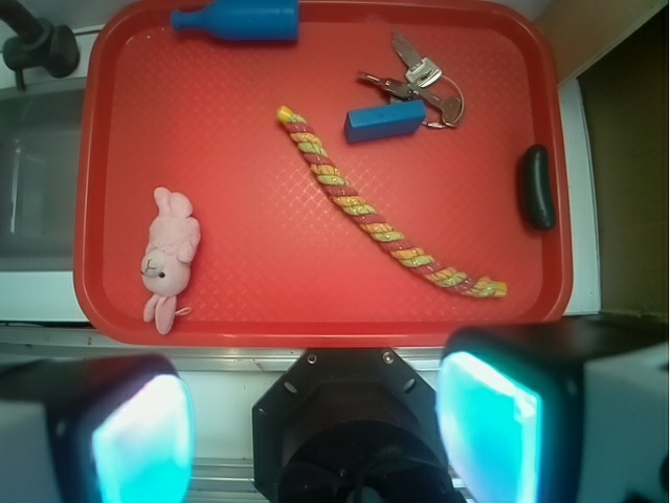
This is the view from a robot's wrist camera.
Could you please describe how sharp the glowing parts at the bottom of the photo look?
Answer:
The glowing cyan parts at the bottom look blurry and overexposed.
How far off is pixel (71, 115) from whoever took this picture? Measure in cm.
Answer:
30.3 centimetres
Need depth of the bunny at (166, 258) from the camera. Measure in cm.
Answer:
25.3 centimetres
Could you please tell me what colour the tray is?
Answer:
Red.
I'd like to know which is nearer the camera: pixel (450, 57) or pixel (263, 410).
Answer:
pixel (263, 410)
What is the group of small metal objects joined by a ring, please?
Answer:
It is a bunch of keys on a key ring.
